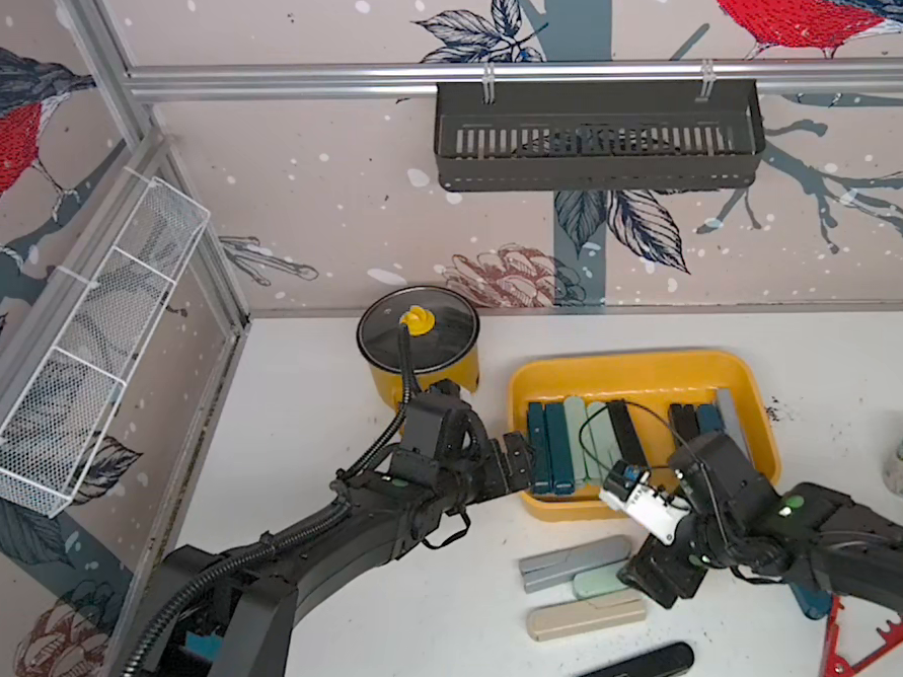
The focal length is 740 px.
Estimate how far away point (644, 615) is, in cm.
89.0
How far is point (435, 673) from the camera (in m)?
0.86
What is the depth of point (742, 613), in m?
0.90
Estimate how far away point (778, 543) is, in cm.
61.3
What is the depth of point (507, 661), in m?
0.87
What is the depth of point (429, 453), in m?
0.72
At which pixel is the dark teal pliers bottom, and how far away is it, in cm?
(557, 419), 106.4 cm
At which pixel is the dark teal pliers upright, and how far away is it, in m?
(540, 414), 1.069 m
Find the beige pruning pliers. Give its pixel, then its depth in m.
(549, 620), 0.888 m
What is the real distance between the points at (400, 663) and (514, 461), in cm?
27.6
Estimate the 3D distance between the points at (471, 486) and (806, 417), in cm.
55.7
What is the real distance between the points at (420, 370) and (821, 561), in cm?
58.6
